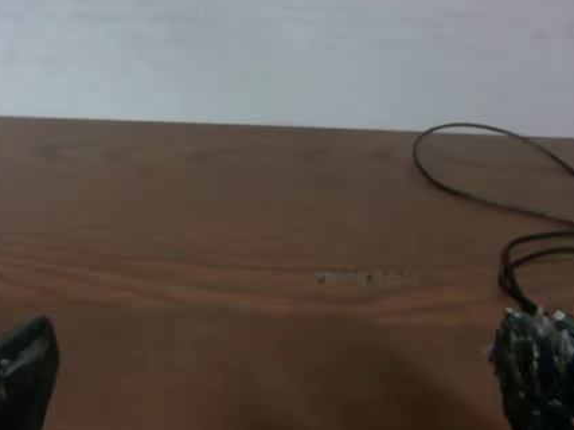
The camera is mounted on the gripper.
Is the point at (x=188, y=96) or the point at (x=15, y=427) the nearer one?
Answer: The point at (x=15, y=427).
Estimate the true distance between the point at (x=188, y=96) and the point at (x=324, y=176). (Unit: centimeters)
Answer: Somewhere around 24.0cm.
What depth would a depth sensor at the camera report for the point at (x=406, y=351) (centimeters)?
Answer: Roughly 29.9cm.
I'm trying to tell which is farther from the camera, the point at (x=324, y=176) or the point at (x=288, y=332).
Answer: Farther: the point at (x=324, y=176)
